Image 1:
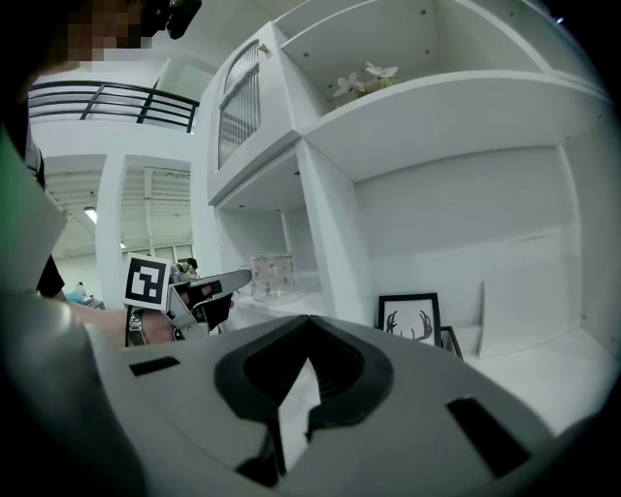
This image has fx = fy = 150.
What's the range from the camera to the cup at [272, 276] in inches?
approx. 10.4 inches
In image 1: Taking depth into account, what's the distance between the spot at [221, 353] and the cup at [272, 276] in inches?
approx. 8.6 inches
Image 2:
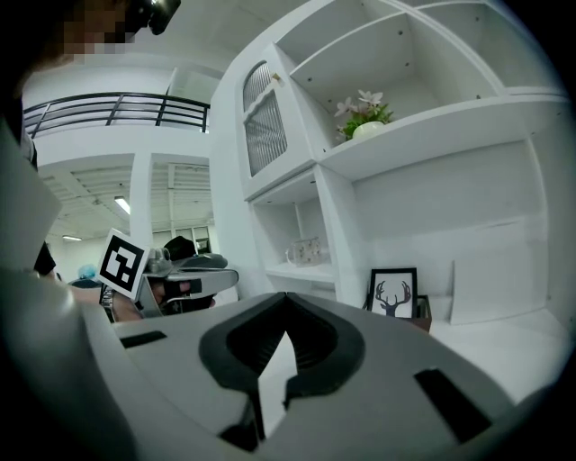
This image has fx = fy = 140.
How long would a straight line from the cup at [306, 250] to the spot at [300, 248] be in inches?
approx. 0.8 inches
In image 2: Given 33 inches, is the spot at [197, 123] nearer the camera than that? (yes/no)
no
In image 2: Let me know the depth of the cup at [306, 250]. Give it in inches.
approx. 15.2 inches
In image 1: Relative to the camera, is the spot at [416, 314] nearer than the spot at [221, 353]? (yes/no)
no
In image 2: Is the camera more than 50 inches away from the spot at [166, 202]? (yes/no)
yes
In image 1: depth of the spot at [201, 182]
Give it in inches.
approx. 40.1 inches
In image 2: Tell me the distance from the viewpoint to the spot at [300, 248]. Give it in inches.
approx. 15.4 inches
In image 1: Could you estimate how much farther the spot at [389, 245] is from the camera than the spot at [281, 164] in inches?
approx. 5.7 inches
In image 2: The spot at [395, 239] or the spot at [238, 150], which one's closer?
the spot at [395, 239]
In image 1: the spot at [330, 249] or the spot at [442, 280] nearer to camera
the spot at [330, 249]
